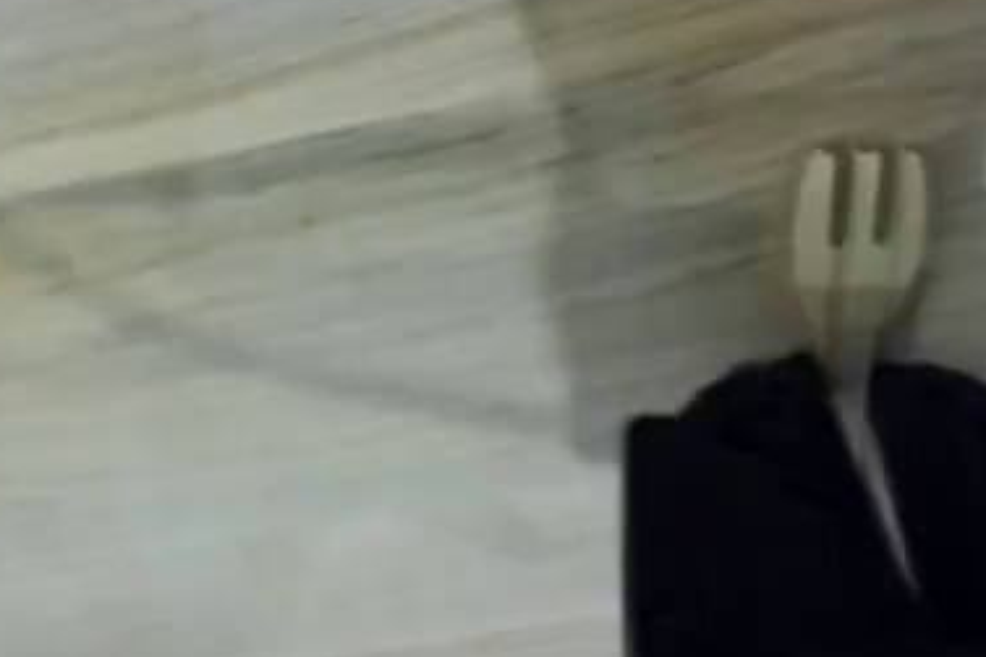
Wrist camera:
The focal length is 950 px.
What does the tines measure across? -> 0.028 m
